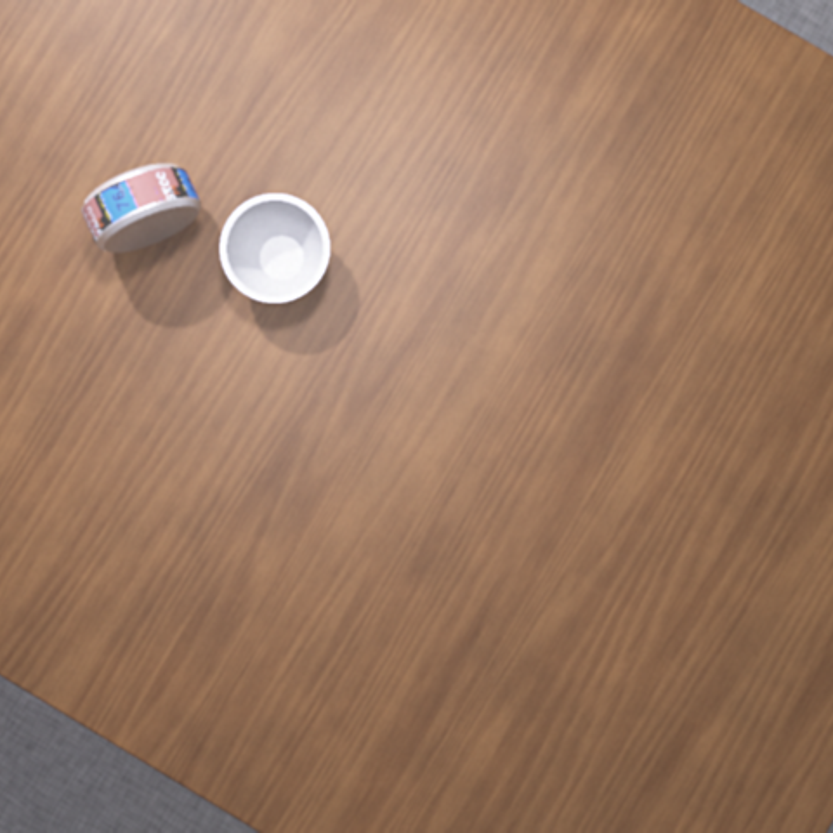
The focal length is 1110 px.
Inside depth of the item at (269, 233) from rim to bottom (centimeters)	4.0
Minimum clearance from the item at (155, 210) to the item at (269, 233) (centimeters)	2.5
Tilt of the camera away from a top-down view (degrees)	2
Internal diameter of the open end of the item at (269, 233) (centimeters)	7.5
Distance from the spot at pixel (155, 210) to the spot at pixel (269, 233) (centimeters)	10.3
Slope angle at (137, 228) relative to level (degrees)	89
